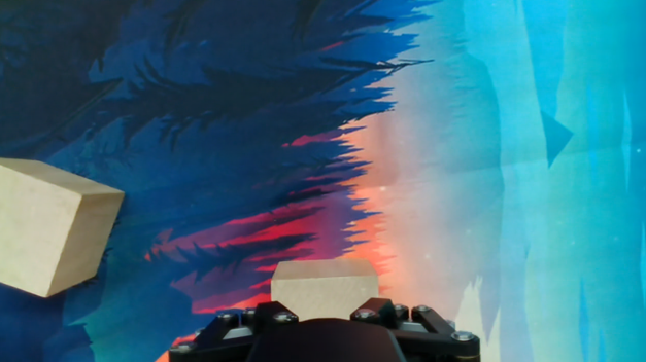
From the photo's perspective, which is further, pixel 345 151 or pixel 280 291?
pixel 345 151

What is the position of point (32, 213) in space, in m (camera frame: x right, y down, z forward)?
(-0.153, 0.017, 0.247)

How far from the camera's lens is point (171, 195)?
30.8 cm

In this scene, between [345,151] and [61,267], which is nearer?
[61,267]

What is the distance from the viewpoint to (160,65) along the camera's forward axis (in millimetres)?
308

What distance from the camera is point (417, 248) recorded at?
31.6cm

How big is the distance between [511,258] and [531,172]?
0.061 meters

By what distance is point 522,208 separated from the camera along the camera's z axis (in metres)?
0.319

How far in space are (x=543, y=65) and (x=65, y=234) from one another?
1.031ft

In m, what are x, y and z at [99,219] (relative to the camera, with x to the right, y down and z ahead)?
(-0.134, 0.023, 0.282)

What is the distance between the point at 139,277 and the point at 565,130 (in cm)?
30.3

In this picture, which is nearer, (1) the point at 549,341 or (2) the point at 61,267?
(2) the point at 61,267

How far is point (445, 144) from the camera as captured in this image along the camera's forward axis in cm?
31.6

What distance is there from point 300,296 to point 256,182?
90mm

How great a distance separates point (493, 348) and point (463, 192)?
0.109m

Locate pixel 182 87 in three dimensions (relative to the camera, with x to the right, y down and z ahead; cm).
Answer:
(-9.2, -6.1, 30.9)

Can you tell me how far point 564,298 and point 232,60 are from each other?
0.278 m

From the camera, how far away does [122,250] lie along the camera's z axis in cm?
30.7

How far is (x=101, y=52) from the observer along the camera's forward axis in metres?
0.307

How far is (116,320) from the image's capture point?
1.005ft

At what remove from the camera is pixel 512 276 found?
319 millimetres
